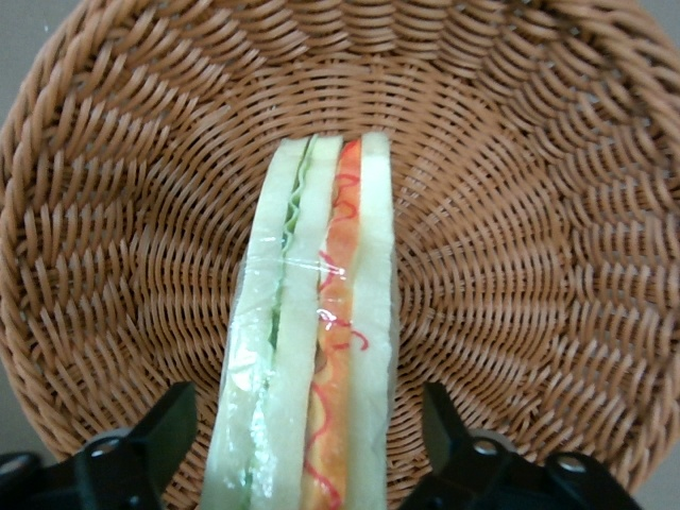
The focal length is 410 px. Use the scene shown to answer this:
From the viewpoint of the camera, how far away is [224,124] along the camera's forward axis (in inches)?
7.49

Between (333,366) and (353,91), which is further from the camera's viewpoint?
(353,91)

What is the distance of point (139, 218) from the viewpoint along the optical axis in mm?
197

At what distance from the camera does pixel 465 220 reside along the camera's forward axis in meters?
0.199

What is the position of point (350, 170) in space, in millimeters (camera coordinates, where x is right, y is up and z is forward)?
(3, 34, 155)

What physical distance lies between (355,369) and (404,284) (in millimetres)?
92

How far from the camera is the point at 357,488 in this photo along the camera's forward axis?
11.1 cm

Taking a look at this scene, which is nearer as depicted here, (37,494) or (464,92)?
(37,494)

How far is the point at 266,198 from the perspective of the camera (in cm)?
15.3

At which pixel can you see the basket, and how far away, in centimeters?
(553, 213), 19.4 centimeters

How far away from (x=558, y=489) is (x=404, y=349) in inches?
4.83

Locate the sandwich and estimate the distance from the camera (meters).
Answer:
[313,340], 0.124 meters

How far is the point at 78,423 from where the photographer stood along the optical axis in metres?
0.187

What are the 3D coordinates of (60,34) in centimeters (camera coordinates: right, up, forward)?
(-9.8, 7.9, 14.3)

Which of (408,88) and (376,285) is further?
(408,88)

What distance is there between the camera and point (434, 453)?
5.07 inches

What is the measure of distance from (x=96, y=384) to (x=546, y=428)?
21.9 cm

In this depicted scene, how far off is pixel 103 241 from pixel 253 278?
0.100 m

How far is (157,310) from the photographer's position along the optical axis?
20.9cm
